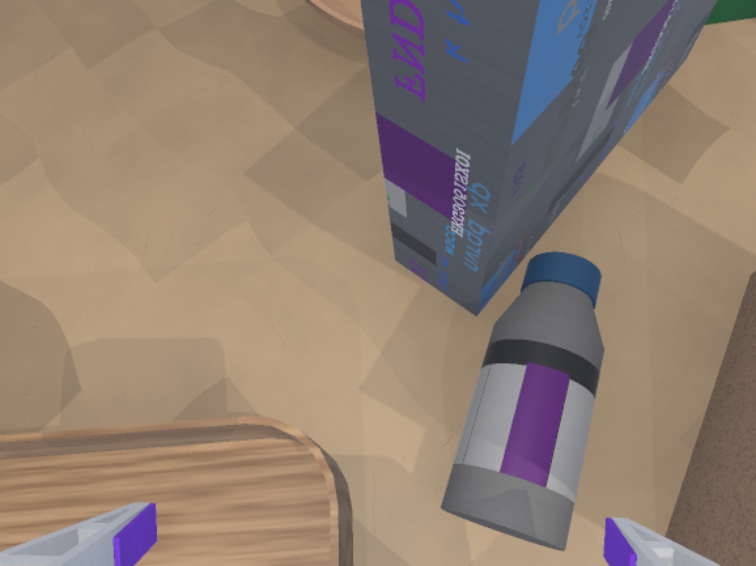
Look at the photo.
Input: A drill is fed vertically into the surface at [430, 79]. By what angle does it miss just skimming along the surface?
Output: 0°
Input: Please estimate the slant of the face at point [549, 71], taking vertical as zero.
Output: 0°
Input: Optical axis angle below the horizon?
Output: 62°
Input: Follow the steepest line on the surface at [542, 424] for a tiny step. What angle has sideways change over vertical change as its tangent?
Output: 84°
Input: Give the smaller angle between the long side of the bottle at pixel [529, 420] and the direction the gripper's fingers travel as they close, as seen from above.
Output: 73°
